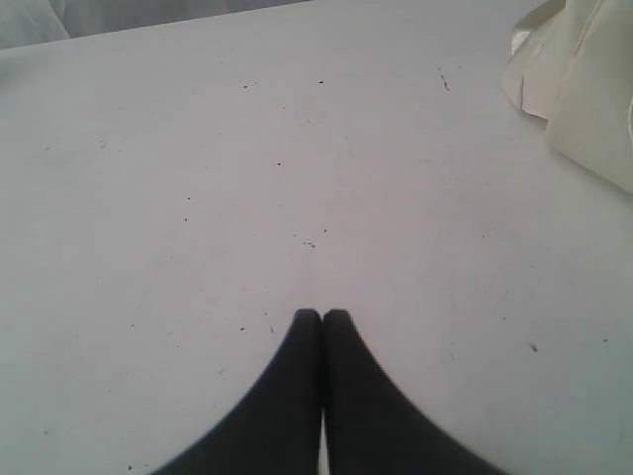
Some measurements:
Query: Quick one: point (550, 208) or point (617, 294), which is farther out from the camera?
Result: Looks like point (550, 208).
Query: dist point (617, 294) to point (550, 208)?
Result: I'd say 0.068 m.
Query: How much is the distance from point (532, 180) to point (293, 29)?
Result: Best guess: 0.370 m.
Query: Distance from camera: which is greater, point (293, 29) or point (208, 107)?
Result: Point (293, 29) lies farther out.
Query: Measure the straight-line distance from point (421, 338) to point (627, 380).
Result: Estimated: 0.087 m.
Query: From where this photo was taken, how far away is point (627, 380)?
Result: It's about 0.208 m away.
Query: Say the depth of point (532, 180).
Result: It's 0.313 m away.
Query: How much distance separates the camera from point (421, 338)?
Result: Looks like 0.242 m.
